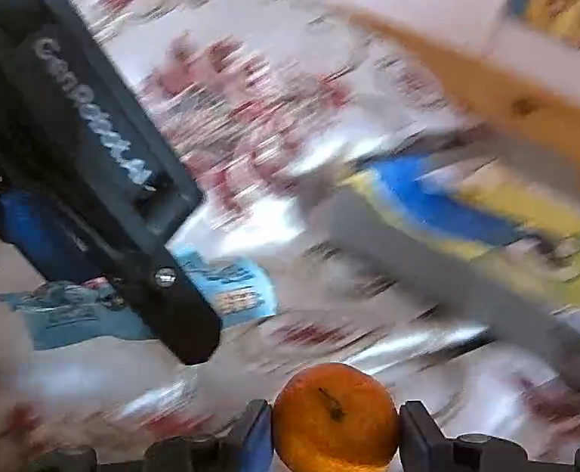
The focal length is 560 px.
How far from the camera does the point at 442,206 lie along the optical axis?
419mm

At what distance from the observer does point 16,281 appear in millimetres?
256

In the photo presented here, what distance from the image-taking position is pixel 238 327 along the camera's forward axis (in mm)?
271

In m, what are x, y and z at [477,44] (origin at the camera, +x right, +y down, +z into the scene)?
(0.207, -0.220, 0.589)

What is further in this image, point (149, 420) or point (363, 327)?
point (363, 327)

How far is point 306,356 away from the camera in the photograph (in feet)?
0.834

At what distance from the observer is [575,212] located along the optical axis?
46.5 cm

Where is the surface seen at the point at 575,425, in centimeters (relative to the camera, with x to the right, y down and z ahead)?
(13.8, 9.1, 23.9)

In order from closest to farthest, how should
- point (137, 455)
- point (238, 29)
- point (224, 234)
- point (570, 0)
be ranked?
1. point (137, 455)
2. point (224, 234)
3. point (238, 29)
4. point (570, 0)

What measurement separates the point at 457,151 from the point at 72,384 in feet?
1.206

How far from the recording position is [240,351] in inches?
10.11

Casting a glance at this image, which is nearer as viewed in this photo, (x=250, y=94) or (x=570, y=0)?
(x=250, y=94)

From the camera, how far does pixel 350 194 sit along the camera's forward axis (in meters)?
0.334

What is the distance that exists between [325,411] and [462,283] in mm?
189

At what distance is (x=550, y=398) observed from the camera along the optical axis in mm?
255

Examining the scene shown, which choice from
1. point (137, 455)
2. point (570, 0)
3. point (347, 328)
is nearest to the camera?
point (137, 455)

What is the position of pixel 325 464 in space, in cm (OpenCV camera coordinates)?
(0.8, 5.2, 12.2)

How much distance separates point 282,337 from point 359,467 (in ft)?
0.488

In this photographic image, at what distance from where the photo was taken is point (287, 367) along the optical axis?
0.249m

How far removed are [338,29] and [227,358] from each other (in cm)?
33.3

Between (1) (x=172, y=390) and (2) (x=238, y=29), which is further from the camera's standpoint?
(2) (x=238, y=29)

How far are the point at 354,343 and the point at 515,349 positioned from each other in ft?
0.295

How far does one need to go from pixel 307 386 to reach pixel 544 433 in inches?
6.62
